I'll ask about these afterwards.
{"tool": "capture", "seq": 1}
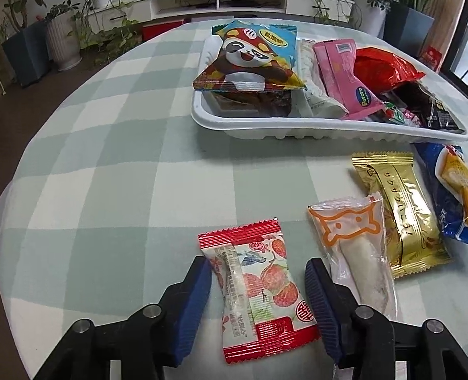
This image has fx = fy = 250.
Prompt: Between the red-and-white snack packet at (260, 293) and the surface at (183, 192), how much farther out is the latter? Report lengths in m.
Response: 0.053m

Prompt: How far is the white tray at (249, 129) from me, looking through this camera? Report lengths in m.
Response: 0.161m

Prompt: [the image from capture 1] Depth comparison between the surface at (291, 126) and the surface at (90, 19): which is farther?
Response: the surface at (90, 19)

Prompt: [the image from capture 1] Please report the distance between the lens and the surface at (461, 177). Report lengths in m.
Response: 0.124m

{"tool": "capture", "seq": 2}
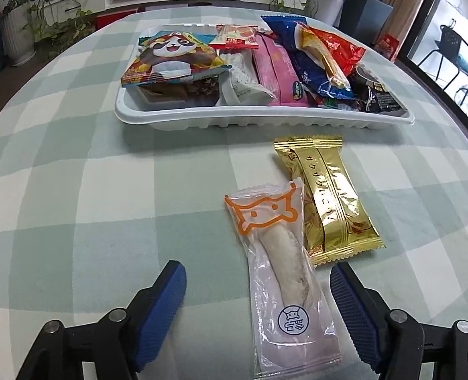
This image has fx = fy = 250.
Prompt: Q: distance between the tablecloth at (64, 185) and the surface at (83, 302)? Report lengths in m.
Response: 0.086m

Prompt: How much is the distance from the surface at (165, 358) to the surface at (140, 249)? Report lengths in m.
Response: 0.062m

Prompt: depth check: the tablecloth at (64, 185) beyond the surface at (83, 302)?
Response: yep

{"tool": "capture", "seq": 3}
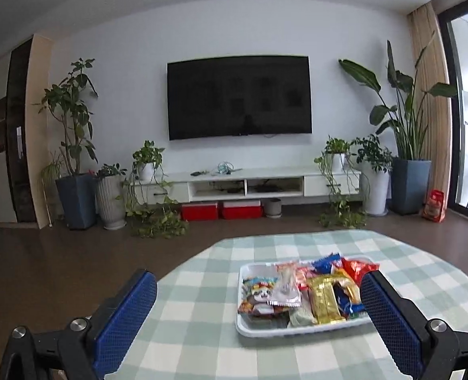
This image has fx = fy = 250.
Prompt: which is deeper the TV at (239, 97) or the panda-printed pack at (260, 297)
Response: the TV

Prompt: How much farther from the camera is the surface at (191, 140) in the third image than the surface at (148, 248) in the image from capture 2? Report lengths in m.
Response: 2.210m

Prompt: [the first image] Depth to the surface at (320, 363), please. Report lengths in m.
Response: 0.096m

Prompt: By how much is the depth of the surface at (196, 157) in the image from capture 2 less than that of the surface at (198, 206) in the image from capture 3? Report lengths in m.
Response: 2.101m

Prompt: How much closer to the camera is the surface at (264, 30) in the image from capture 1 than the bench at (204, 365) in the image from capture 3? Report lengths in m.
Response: 0.087m

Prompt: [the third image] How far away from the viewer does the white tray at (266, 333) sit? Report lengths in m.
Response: 0.299m

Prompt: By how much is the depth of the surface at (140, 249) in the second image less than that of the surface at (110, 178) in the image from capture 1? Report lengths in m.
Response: 0.041m

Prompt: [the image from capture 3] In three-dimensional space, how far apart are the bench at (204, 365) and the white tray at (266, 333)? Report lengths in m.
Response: 0.098m

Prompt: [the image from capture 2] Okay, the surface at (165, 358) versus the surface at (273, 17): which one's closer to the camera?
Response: the surface at (165, 358)

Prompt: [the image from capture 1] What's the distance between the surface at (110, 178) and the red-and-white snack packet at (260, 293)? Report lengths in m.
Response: 0.137m

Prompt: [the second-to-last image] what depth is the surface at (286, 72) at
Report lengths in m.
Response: 0.210m

